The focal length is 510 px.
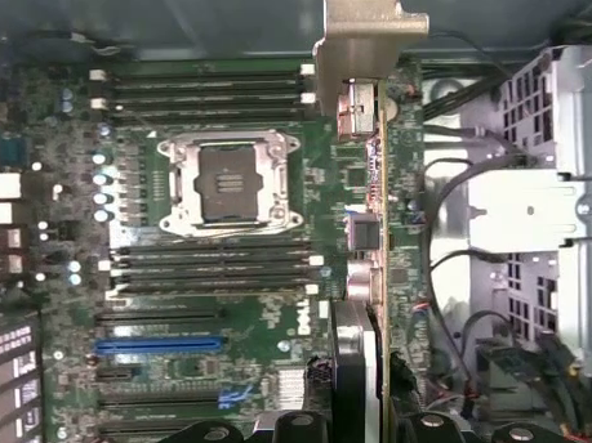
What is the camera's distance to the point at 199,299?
0.377m

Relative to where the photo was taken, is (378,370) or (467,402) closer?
(378,370)

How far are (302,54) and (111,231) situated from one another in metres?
0.189

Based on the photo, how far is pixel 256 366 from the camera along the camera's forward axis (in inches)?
14.77

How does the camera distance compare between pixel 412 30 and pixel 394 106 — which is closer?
pixel 412 30

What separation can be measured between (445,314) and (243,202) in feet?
0.574

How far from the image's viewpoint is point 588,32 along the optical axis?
283 millimetres

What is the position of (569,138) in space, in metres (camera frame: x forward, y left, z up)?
(0.288, -0.162, 0.049)

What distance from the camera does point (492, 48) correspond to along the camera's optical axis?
1.170 ft

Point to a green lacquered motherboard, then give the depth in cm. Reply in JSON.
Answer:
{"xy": [248, 316], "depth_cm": 37.6}

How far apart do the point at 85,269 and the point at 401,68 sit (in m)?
0.274

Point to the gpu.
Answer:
[372, 173]

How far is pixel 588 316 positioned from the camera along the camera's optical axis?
28.5 cm

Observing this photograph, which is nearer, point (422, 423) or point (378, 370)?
point (422, 423)

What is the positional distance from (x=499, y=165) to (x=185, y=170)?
0.711ft

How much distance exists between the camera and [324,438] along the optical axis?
0.319 feet

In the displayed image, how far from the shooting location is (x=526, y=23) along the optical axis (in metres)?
0.313

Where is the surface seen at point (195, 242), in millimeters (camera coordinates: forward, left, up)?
(376, 72, -16)

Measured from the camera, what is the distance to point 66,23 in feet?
1.029
